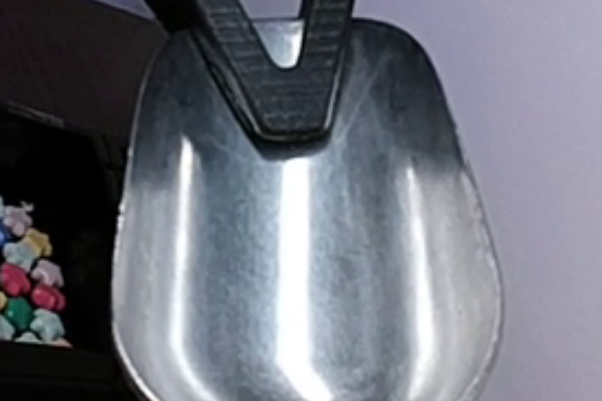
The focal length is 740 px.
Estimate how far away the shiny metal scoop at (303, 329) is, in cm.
12.1
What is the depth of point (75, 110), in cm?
65.6
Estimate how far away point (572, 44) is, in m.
0.70
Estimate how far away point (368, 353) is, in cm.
12.3
